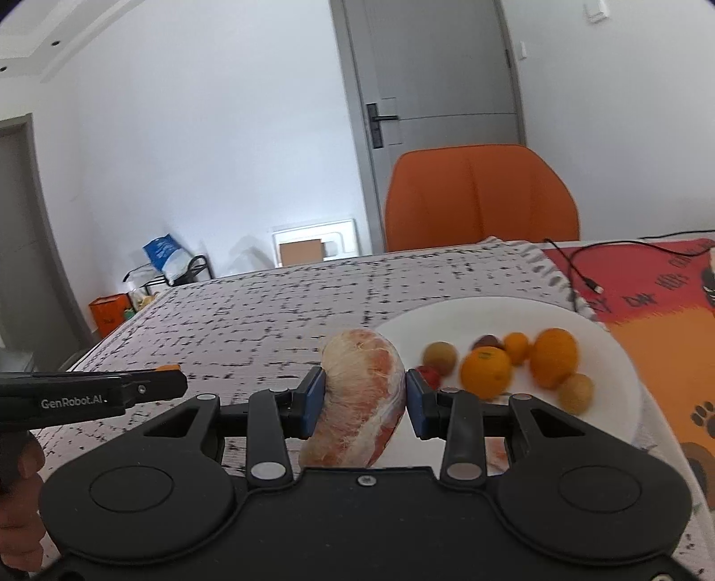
Is the distance from the camera to pixel x=258, y=445 smaller than the distance from the camera to pixel x=126, y=202?
A: No
B: Yes
Answer: B
Is the distance from the camera to pixel x=457, y=273 smaller than the distance from the camera to pixel x=423, y=98?
A: No
B: Yes
Answer: B
Is the distance from the camera to pixel x=386, y=404 smaller than the distance from the camera to pixel x=419, y=60?
A: No
B: Yes
Answer: B
From where this photo was taken, how far away is pixel x=352, y=304?
A: 9 inches
B: 15 inches
C: 28 inches
D: 5 inches
Answer: B
